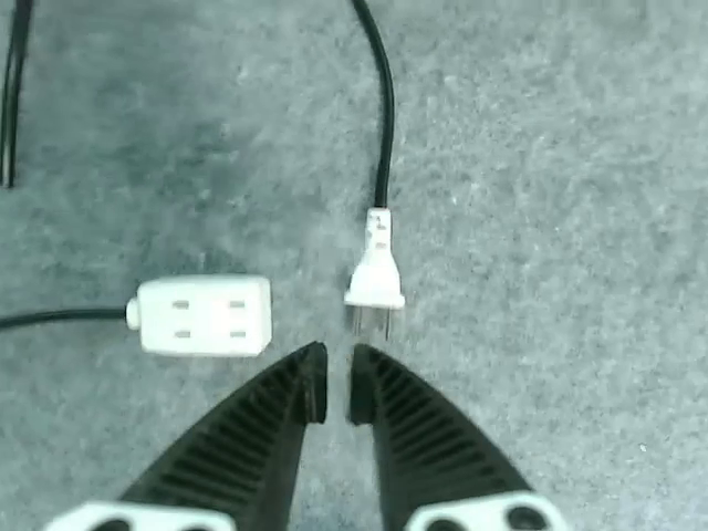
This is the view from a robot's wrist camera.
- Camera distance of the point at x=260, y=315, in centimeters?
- Approximately 19.2cm.
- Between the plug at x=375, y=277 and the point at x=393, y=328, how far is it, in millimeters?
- The distance is about 26mm.
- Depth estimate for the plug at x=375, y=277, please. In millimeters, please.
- Looks like 194mm.
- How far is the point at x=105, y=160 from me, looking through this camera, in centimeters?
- 20.5cm, roughly.
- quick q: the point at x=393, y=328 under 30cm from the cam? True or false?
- true
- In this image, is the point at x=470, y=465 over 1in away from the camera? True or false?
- true
